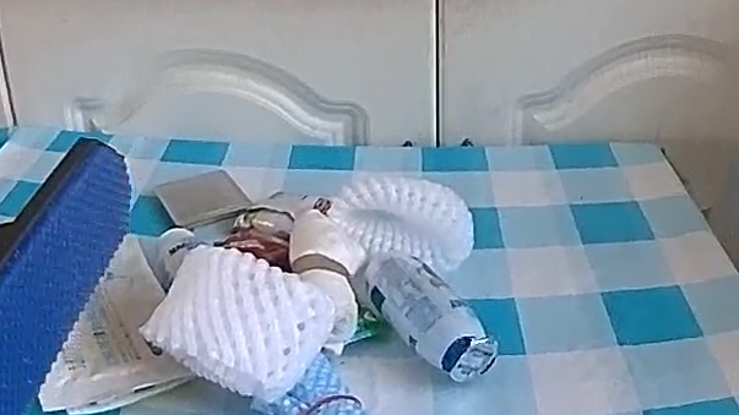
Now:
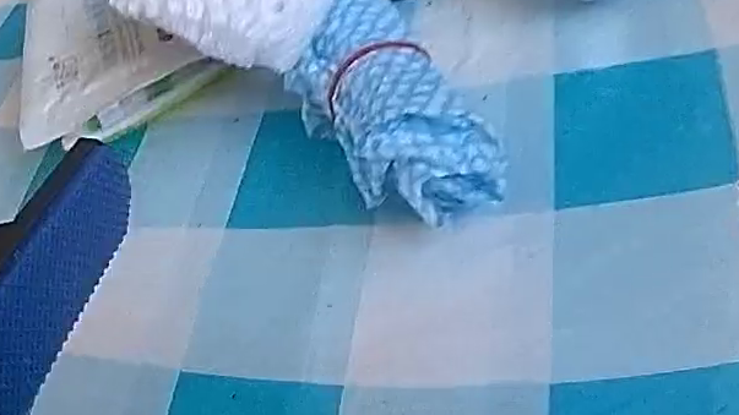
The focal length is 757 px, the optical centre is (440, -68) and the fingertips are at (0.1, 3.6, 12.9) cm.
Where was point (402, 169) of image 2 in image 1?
out of view
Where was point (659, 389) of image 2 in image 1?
out of view
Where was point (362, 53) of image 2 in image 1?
[326, 400]
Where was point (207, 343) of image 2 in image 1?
out of view
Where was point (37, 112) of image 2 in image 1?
[52, 385]
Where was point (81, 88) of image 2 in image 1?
[88, 376]
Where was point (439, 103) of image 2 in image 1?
out of view
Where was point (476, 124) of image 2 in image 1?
out of view
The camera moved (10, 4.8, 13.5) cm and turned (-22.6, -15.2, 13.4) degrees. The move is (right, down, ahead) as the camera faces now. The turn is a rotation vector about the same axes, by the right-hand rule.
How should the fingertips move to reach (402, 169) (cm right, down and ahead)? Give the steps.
In image 1: out of view, so can't triangulate
Estimated depth: about 20.3 cm
Right of the camera: about -1.0 cm
Down from the camera: about 6.6 cm
Offset = (right, down, depth) - fingertips = (-1.0, 6.6, 20.3) - (0.1, 3.6, 12.9) = (-1.1, 3.0, 7.4) cm
Between the fingers? no
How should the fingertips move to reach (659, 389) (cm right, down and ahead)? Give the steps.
In image 1: out of view, so can't triangulate
Estimated depth: about 15.6 cm
Right of the camera: about 5.4 cm
Down from the camera: about 11.3 cm
Offset = (right, down, depth) - fingertips = (5.4, 11.3, 15.6) - (0.1, 3.6, 12.9) = (5.3, 7.7, 2.7) cm
Between the fingers? no
